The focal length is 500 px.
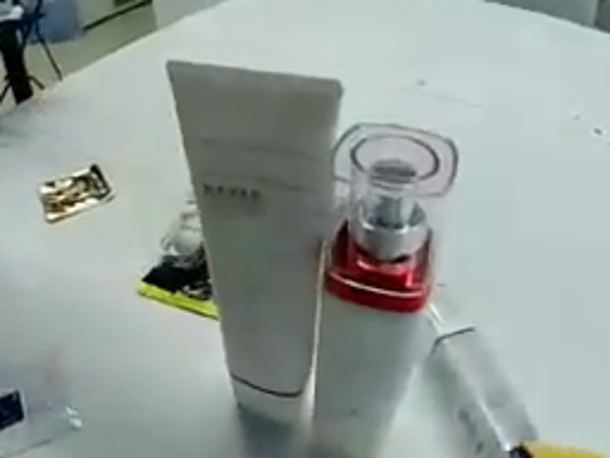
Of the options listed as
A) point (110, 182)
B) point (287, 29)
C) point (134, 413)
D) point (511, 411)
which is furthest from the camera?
point (287, 29)

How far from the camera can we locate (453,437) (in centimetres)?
24.5

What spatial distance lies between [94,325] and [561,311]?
31.6 cm

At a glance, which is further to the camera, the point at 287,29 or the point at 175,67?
the point at 287,29

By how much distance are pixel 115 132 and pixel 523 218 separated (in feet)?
1.356

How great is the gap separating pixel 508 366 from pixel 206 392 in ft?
0.593

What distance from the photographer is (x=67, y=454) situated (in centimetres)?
22.9

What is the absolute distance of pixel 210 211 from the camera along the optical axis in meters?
0.180

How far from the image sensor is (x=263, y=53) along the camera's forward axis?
0.680 meters

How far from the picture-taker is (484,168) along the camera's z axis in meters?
0.446

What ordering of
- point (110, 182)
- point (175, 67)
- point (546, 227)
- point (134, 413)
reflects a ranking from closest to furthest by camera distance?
point (175, 67), point (134, 413), point (546, 227), point (110, 182)

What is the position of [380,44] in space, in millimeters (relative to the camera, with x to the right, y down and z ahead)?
(118, -273, 708)

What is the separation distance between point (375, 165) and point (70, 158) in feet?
1.354

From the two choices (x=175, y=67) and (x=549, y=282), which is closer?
(x=175, y=67)

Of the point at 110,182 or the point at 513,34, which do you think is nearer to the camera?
the point at 110,182

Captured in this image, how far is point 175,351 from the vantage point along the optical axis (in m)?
0.289

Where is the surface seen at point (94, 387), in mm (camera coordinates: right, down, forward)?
(-122, 94, 265)

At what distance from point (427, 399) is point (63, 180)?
14.65 inches

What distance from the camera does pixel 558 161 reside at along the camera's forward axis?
0.461 meters

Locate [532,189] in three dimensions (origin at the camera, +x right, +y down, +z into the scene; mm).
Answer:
(207, -36, 421)

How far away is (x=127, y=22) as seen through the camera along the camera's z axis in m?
3.374

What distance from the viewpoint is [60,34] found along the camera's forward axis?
123.35 inches

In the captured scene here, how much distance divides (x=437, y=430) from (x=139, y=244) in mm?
249
